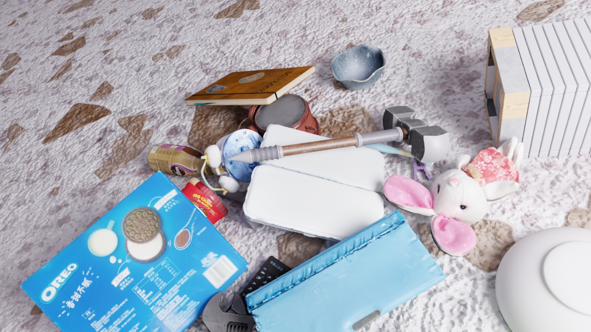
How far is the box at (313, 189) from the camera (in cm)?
65.4
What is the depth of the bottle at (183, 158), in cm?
80.9
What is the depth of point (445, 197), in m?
0.550
